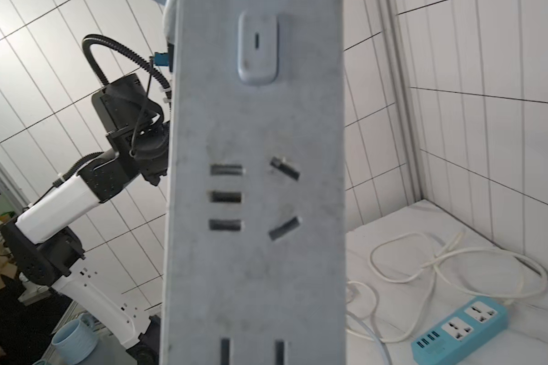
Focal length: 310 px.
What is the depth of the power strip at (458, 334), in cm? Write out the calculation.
Physical size ~ 16.9 cm
Endpoints: (418, 364), (500, 304)
Apparent size = sqrt((500 - 418)**2 + (364 - 304)**2) = 102 px
Distance = focal length * physical size / apparent size = 310 * 16.9 / 102 = 51.4 cm
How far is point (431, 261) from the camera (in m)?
0.62
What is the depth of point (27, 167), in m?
0.79
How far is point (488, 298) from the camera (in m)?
0.53
